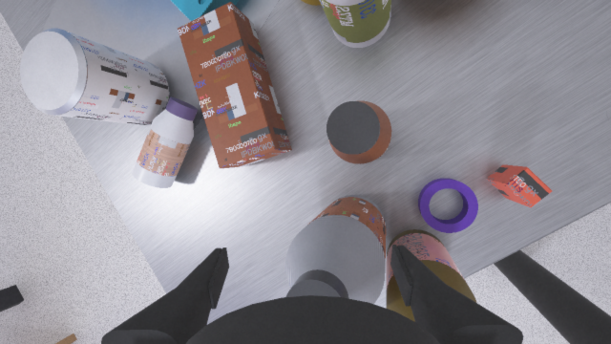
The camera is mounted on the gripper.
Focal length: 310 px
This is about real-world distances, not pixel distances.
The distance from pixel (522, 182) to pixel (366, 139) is 143 millimeters.
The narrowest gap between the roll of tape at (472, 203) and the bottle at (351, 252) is 34 millimeters.
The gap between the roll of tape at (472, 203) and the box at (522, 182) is 18 millimeters.
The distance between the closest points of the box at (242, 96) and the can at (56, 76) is 58 millimeters.
